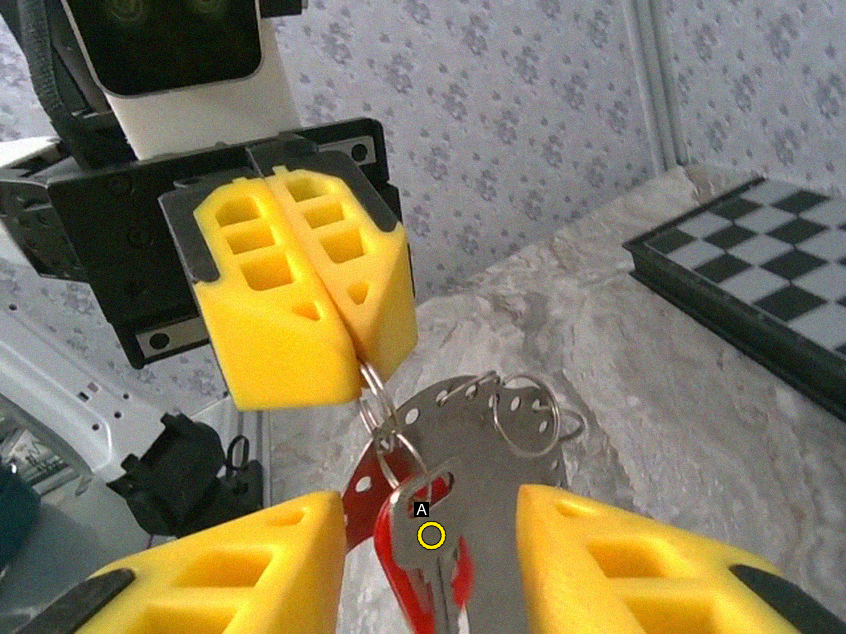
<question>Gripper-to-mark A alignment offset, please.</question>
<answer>The planar move that aligns the end effector with mark A is 0.1 centimeters right and 4.0 centimeters down.</answer>
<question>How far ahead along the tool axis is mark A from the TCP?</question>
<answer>Along the tool axis, mark A sits beyond the tool tip by 3.1 centimeters.</answer>
